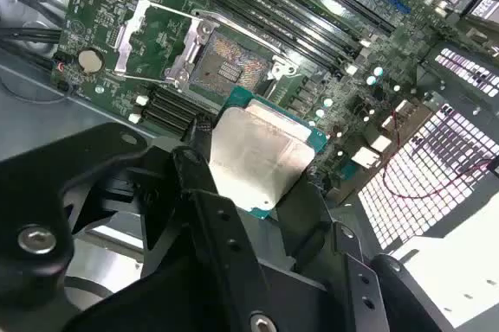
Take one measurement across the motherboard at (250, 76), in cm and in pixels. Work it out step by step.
Physical size ≈ 33.1 cm
Edges: (52, 76), (416, 76)
Size in the image = 416 - 52 = 364 px
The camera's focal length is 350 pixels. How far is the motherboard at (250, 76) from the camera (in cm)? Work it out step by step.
Depth = focal length * physical size / size in the image = 350 * 33.1 / 364 = 31.8 cm
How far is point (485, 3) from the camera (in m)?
0.225
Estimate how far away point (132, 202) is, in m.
0.104
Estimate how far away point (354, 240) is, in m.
0.115
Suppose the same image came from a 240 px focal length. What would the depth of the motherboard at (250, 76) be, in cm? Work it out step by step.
Depth = focal length * physical size / size in the image = 240 * 33.1 / 364 = 21.8 cm
